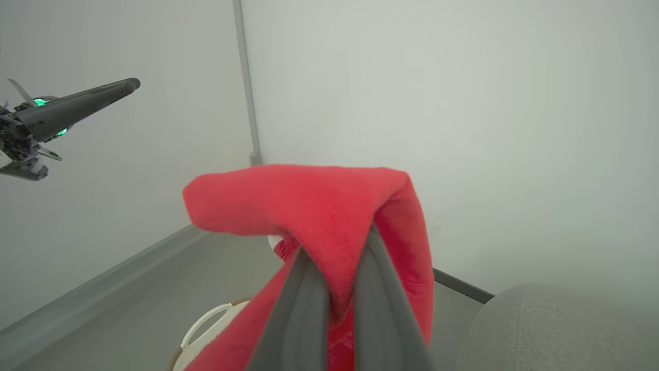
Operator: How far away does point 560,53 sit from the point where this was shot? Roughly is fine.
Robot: Roughly 39cm.
